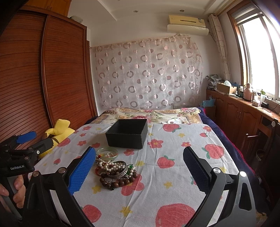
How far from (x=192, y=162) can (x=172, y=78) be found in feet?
7.080

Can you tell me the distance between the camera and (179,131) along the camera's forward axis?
42.5cm

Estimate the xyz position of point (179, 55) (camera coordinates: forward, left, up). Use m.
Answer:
(1.774, -0.796, 1.230)

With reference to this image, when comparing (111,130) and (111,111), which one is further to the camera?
(111,111)

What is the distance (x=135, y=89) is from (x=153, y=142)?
1927 millimetres

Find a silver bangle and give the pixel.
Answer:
[120,171]

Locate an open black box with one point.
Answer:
(127,133)

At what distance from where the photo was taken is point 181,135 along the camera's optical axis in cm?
39.4

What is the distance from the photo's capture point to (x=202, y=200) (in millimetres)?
144

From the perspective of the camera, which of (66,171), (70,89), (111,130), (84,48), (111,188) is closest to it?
(66,171)

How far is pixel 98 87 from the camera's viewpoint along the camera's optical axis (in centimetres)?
227.2

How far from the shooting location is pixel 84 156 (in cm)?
8.5

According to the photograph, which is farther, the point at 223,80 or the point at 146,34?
the point at 146,34

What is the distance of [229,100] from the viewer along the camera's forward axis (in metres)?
1.172

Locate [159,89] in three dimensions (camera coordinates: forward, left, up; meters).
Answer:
(2.107, -0.399, 0.581)

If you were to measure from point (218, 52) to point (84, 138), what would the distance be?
8.933 feet

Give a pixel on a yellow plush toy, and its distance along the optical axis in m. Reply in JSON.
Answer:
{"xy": [57, 130], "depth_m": 0.630}

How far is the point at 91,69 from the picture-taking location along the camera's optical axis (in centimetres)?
212.6

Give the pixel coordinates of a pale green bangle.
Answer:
[107, 153]

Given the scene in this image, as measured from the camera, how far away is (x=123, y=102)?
7.600ft

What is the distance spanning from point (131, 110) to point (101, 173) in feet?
4.342
